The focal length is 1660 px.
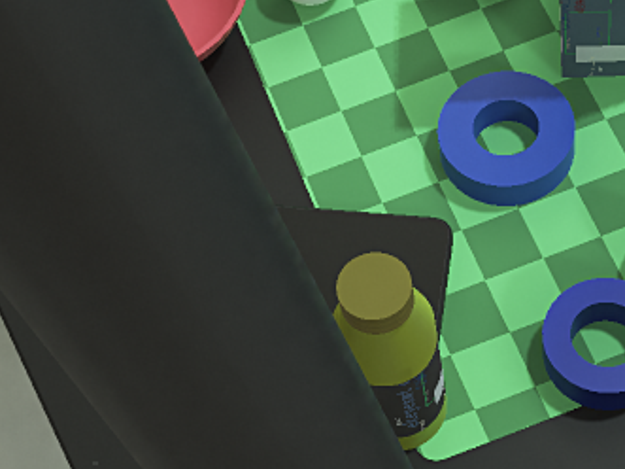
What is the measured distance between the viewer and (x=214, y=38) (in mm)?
837

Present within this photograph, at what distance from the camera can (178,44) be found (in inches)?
13.21

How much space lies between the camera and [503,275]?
2.584ft

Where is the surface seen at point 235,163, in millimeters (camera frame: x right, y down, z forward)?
(-17, -15, 359)

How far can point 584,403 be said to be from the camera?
74.8 centimetres

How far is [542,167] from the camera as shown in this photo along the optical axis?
79.1 cm

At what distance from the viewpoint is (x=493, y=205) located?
80.7 cm

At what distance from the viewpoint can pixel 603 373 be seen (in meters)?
0.736

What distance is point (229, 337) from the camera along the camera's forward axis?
1.225ft

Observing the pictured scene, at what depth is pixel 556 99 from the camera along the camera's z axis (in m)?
0.809

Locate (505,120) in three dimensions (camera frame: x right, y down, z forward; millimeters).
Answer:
(96, -57, 828)
